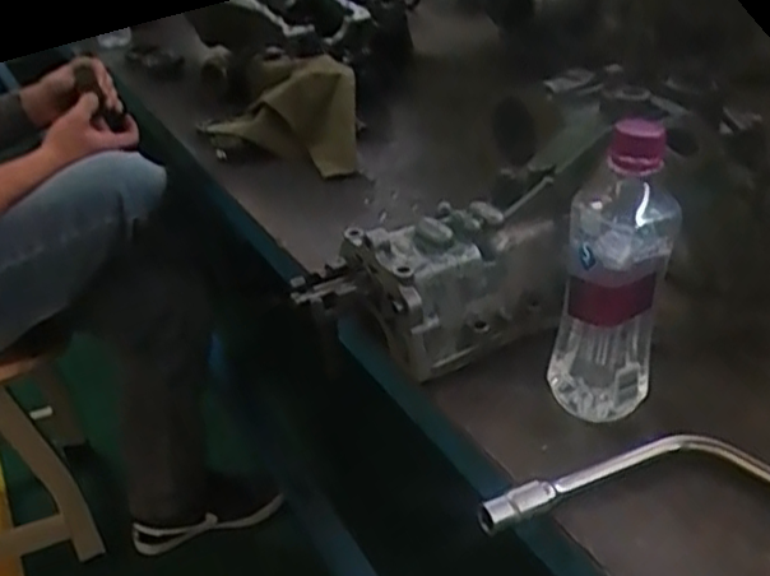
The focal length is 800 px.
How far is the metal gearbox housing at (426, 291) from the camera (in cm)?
60.7
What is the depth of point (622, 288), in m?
0.487
